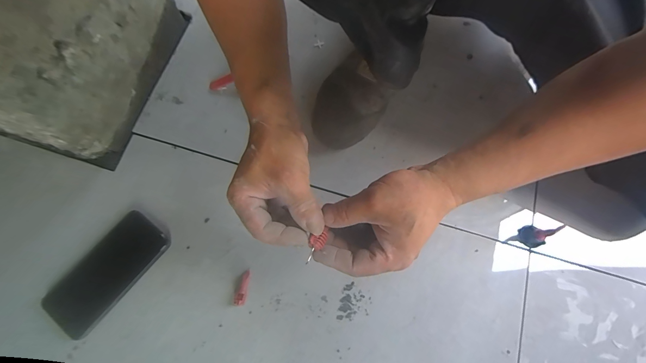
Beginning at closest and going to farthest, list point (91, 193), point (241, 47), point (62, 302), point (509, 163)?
point (509, 163), point (241, 47), point (62, 302), point (91, 193)

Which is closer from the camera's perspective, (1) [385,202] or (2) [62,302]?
(1) [385,202]

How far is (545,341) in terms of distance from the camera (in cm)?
40.0

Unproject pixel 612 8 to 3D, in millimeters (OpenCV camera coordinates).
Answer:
(286, -170, 304)

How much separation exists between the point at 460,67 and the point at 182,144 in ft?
1.548

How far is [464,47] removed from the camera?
53.0 centimetres

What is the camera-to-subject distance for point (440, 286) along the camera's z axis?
42.1 cm

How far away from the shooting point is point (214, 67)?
51.3cm

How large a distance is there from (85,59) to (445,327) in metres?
0.570

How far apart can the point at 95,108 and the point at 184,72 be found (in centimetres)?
15.4

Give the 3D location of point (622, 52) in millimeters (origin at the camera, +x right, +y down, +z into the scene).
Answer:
(231, -99, 237)

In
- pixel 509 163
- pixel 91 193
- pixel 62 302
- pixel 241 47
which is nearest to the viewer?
pixel 509 163

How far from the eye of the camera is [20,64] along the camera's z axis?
28.9 centimetres

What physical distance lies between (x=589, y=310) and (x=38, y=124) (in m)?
0.727

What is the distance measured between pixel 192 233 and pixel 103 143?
0.611 feet

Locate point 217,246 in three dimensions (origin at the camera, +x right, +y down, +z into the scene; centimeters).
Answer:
(-14.9, 9.2, 43.6)

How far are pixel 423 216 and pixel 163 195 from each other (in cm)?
37.4

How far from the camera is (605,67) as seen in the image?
0.789ft

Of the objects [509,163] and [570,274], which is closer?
[509,163]

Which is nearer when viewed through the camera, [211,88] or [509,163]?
[509,163]

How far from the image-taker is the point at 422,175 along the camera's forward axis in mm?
254

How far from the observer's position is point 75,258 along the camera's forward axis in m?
0.431

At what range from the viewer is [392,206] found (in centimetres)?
24.3
